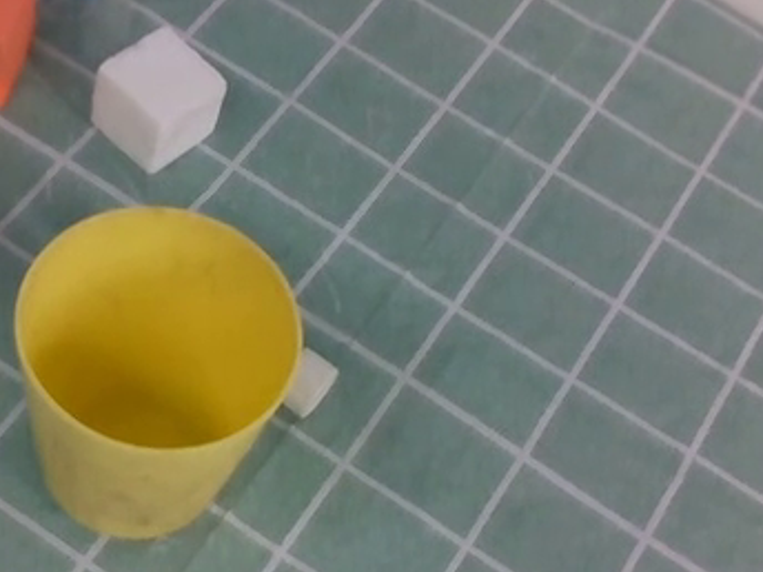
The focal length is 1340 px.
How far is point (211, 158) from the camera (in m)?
0.51
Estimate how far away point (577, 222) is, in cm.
52.4
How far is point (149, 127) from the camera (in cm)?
47.8
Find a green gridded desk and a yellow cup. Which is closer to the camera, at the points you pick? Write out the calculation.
Green gridded desk: at (577, 355), depth: about 49.4 cm
Yellow cup: at (151, 366), depth: about 43.6 cm
Comparison: 43.6 < 49.4
Answer: yellow cup
